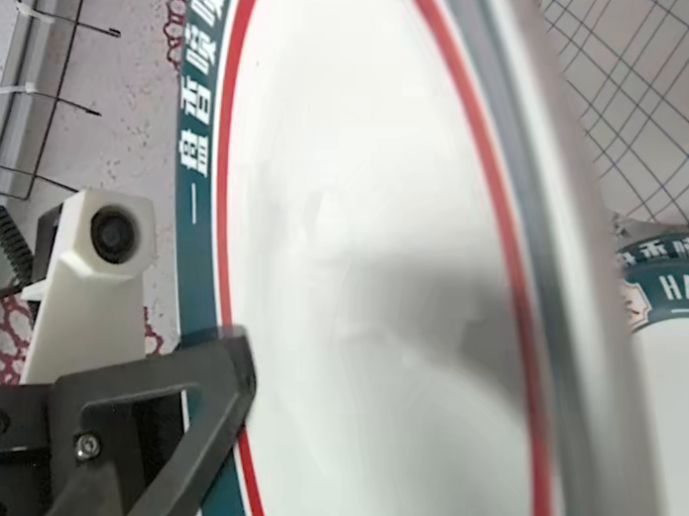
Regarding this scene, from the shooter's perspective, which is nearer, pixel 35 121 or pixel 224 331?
pixel 224 331

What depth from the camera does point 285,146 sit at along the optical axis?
0.153 metres

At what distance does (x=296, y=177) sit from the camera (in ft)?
0.498

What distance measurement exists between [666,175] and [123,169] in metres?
0.476

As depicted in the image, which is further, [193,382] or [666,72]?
[666,72]

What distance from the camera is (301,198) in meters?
0.151

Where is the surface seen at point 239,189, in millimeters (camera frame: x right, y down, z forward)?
(-29, -18, 181)

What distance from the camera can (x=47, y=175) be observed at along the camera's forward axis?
1.995 ft

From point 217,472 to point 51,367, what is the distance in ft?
0.304

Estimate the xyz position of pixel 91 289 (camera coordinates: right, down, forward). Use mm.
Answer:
(-98, 10, 255)

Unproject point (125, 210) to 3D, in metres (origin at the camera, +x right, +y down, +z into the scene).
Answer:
(-0.088, -0.019, 0.259)

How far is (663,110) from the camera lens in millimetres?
373

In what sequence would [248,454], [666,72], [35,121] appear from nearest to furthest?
[248,454] → [666,72] → [35,121]

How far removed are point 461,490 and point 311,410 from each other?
0.188 feet

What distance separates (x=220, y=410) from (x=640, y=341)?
0.841ft

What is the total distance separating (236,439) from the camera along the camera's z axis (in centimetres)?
19.2

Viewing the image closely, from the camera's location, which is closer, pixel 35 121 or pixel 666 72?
pixel 666 72

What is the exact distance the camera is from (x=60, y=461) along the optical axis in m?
0.206

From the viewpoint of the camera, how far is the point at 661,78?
376 millimetres

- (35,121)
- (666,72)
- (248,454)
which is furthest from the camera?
(35,121)

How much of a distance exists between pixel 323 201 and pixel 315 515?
68 millimetres

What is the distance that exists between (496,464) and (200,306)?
13.6 cm

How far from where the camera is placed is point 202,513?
205mm
